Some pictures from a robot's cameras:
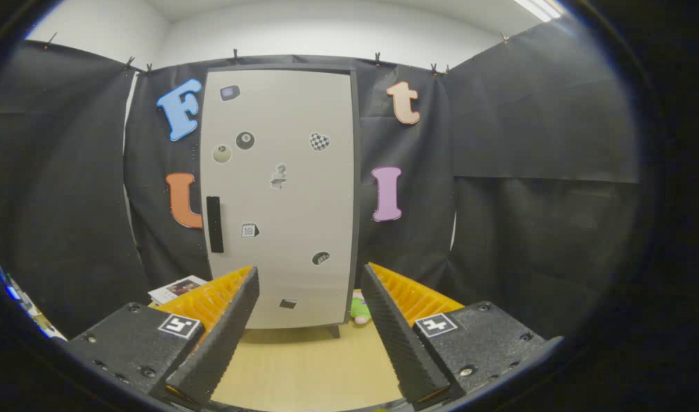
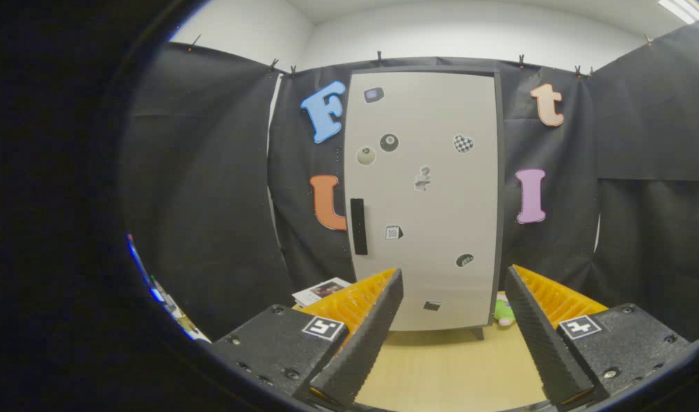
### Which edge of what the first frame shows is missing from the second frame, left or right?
Right.

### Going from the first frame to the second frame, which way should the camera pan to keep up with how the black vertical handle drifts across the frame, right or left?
Right.

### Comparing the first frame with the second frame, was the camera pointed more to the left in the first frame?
No.

